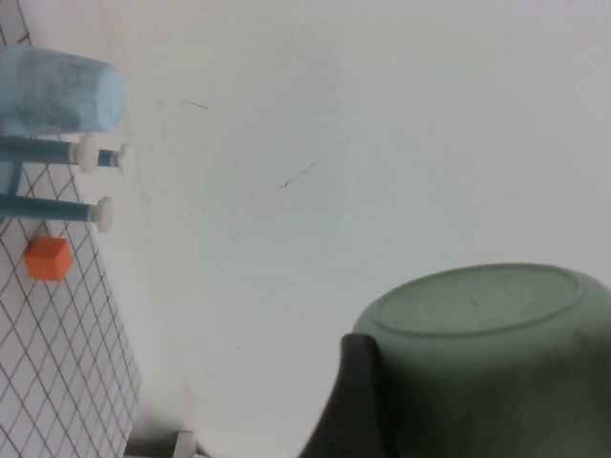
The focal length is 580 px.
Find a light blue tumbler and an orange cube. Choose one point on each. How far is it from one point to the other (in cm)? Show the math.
Light blue tumbler: at (60, 91), depth ~ 49.0 cm
Orange cube: at (48, 259), depth ~ 65.8 cm
Gap across the image ~ 17.0 cm
Depth gap = 65.8 - 49.0 = 16.8 cm
Distance = sqrt(gap across the image**2 + depth gap**2) = sqrt(17.0**2 + 16.8**2) = 23.9 cm
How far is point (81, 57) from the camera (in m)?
0.504
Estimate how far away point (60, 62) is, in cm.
49.4
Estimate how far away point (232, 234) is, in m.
0.795
